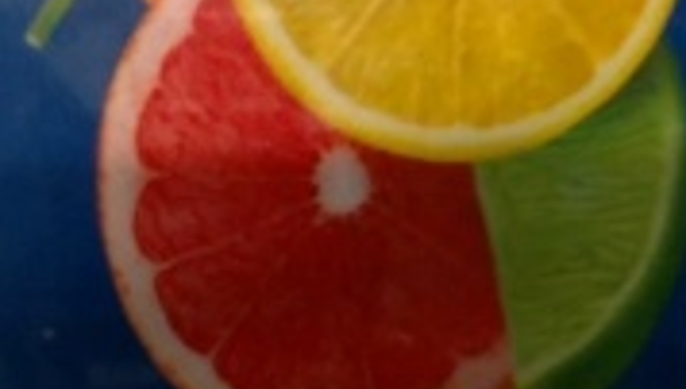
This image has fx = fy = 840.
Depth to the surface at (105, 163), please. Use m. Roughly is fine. 0.05
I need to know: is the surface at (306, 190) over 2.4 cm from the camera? Yes
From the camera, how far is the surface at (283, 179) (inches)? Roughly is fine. 2
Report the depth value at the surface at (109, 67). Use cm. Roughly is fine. 5
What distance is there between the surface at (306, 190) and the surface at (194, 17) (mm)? 13
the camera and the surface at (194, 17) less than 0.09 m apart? Yes
